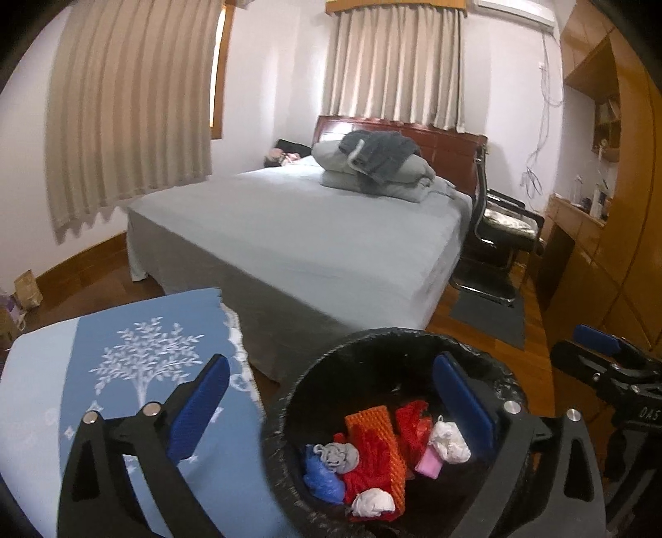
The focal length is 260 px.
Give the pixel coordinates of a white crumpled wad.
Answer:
(449, 443)

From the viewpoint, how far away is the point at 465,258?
1.825 meters

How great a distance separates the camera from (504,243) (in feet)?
4.085

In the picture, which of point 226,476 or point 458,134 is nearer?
point 226,476

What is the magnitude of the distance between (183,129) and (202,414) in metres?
2.362

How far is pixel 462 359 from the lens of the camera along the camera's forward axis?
34.1cm

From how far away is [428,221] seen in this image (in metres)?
1.086

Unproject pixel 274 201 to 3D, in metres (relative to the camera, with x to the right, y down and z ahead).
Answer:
(-0.274, -0.389, 1.169)

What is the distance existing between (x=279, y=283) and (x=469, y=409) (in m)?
0.575

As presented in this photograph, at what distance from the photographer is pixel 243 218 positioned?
0.933 m

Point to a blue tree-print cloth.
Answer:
(104, 373)

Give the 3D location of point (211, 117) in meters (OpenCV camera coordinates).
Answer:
(-1.136, -1.556, 1.836)

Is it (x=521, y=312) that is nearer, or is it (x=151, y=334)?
(x=151, y=334)

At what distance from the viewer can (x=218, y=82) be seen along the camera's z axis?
1.688 m

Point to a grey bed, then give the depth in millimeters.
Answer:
(331,232), 856 millimeters

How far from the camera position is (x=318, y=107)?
7.769 ft

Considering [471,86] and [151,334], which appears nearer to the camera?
[151,334]

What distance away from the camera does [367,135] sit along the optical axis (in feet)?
4.321

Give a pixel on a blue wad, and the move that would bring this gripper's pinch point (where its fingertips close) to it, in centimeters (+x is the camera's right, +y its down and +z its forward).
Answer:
(323,480), offset (-1.0, 22.5, 12.6)

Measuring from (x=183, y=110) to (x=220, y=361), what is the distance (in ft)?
7.740

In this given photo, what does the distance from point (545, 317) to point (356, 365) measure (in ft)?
5.436

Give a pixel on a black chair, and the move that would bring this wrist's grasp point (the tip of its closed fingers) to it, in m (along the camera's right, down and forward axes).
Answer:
(505, 232), offset (1.026, -0.326, 1.085)

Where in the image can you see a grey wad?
(337, 455)
